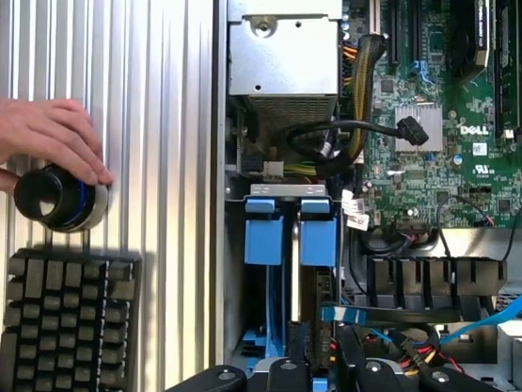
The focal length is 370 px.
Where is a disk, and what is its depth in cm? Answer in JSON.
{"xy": [311, 313], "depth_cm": 22.1}
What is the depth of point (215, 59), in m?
0.208
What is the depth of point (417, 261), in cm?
27.7
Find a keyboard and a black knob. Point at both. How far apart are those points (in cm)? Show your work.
Keyboard: pixel (63, 333), depth ≈ 34.6 cm
Black knob: pixel (59, 199), depth ≈ 33.6 cm
Offset across the image ≈ 12.7 cm
Depth offset = 34.6 − 33.6 = 1.0 cm
Straight-line distance = √(offset across the image² + depth offset²) = √(12.7² + 1.0²) = 12.7 cm
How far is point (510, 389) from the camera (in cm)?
25.4
